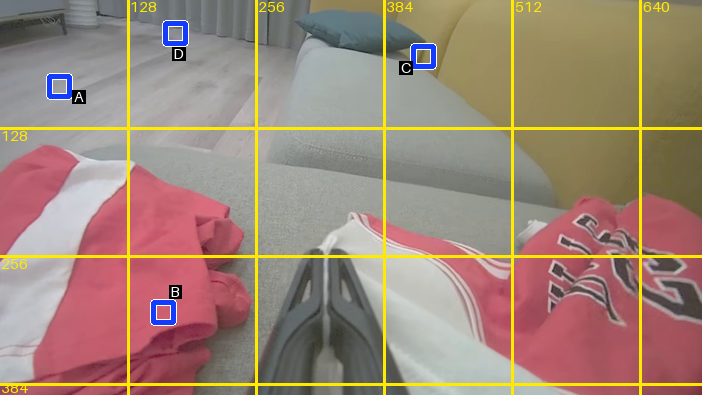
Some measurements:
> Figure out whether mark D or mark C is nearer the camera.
Mark C.
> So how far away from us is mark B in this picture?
14 cm.
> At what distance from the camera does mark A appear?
143 cm.
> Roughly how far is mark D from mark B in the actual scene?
360 cm.
